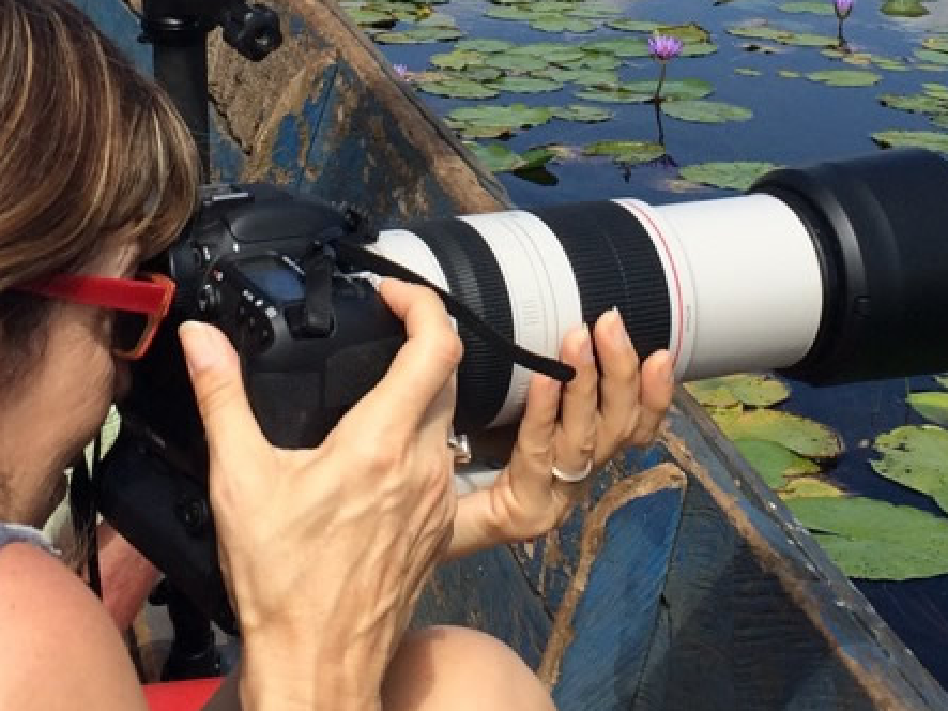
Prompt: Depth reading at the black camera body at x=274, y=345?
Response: Approximately 42.7in.

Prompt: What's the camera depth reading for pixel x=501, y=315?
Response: Approximately 48.7in.

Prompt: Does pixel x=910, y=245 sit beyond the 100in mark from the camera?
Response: No.

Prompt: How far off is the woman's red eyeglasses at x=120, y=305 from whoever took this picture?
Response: Approximately 42.6in.

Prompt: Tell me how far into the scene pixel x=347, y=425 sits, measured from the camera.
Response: Approximately 42.6in.

